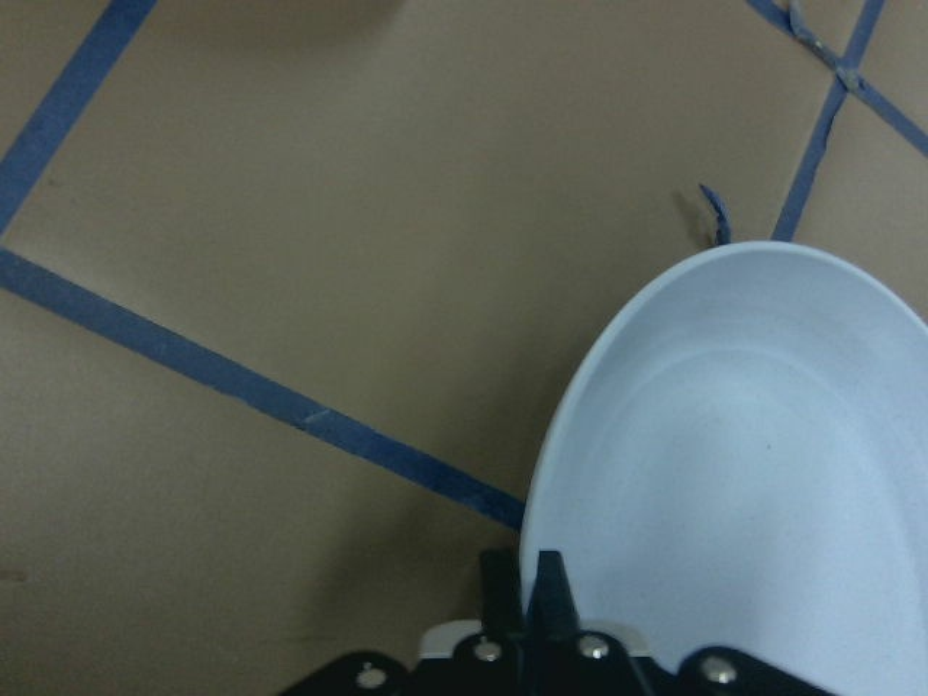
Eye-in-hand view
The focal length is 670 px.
(1) how much do i slide the jaws over and up or down so they're lined up on the white bowl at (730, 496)
Roughly is fine. Answer in a sentence.
Solution: Centering the claw on the white bowl means moving it 0.07 m to the right and 0.01 m up.
(2) Let me know the depth of the white bowl. Roughly is fine. Answer in a sentence.
Solution: The white bowl appears at a camera distance of 0.21 m.
